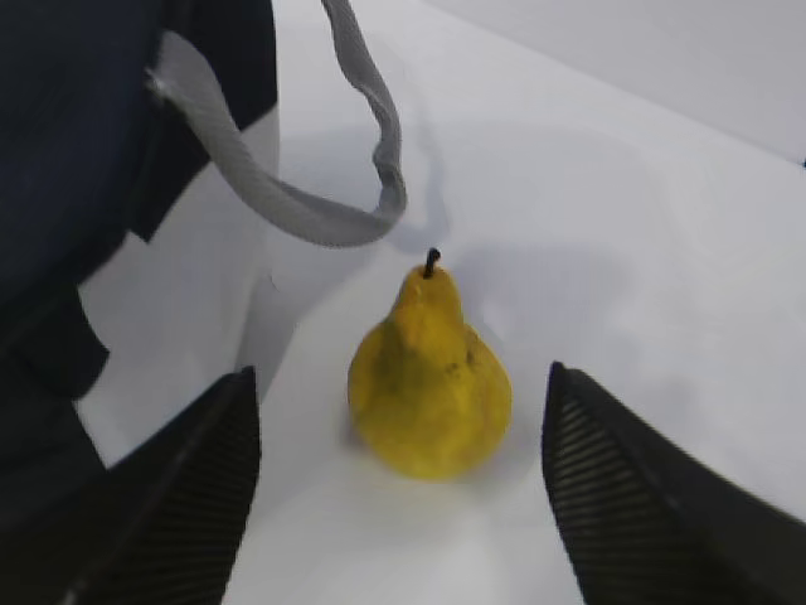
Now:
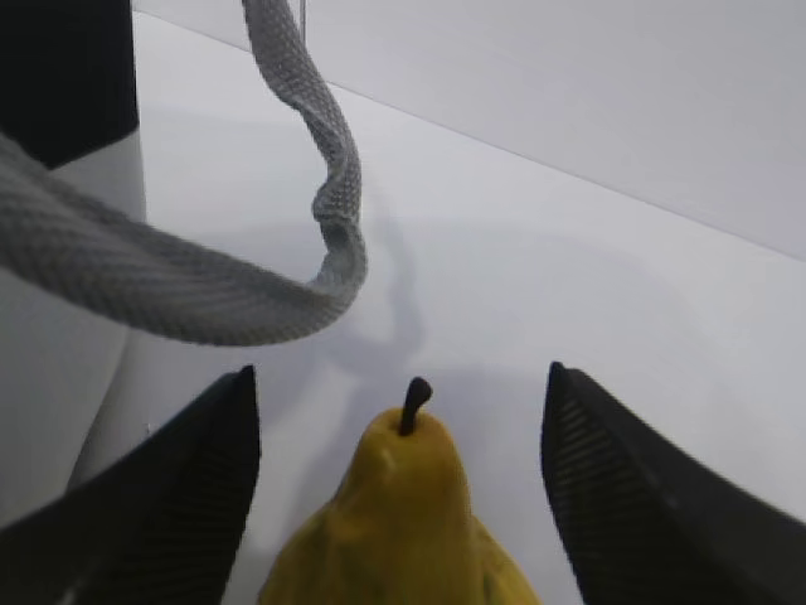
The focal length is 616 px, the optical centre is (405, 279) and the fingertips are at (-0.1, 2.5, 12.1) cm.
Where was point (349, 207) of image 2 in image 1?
[395, 158]
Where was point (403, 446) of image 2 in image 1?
[426, 283]
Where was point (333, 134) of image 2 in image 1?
[384, 111]
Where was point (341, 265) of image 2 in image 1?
[392, 197]
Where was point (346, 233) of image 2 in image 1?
[394, 177]
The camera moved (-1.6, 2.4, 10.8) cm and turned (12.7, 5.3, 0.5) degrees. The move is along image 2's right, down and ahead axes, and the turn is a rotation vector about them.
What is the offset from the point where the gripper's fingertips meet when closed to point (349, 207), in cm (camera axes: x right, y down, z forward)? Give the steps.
Same point in image 1: (395, 158)
Lens distortion: small
Corrected for the turn = (395, 158) rotated by (-12.7, -5.3, -0.5) degrees = (338, 296)
Shift in y = 296 − 207 = 89 px
Pixels from centre = 296 − 279 = 17 px
Depth = (focal length × move down − pixels from centre × move ahead) / shift = (616 × 2.4 − 17 × 10.8) / 89 = (1478.4 − 183.6) / 89 = 1294.8 / 89 = 14.5 cm
Right of the camera = (x − centre x) × depth / focal length = (349 − 405) × 14.5 / 616 = -1.3 cm
Down from the camera = (y − centre y) × depth / focal length = (207 − 279) × 14.5 / 616 = -1.7 cm
From the fingertips = (right, down, depth) − fingertips = (-1.3, -1.7, 14.5) − (-0.1, 2.5, 12.1) = (-1.2, -4.2, 2.4) cm
Would closing now pinch that exact spot? no
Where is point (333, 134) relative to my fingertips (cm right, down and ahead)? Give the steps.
Same point in image 1: (384, 111)
Lens distortion: small
Corrected for the turn = (384, 111) rotated by (-12.7, -5.3, -0.5) degrees = (327, 251)
Shift in y = 251 − 134 = 117 px
Pixels from centre = 251 − 279 = -28 px
Depth = (focal length × move down − pixels from centre × move ahead) / shift = (616 × 2.4 − (-28) × 10.8) / 117 = (1478.4 − (-302.4)) / 117 = 1780.8 / 117 = 15.2 cm
Right of the camera = (x − centre x) × depth / focal length = (333 − 405) × 15.2 / 616 = -1.8 cm
Down from the camera = (y − centre y) × depth / focal length = (134 − 279) × 15.2 / 616 = -3.6 cm
From the fingertips = (right, down, depth) − fingertips = (-1.8, -3.6, 15.2) − (-0.1, 2.5, 12.1) = (-1.7, -6.1, 3.1) cm
Would closing now pinch that exact spot? no
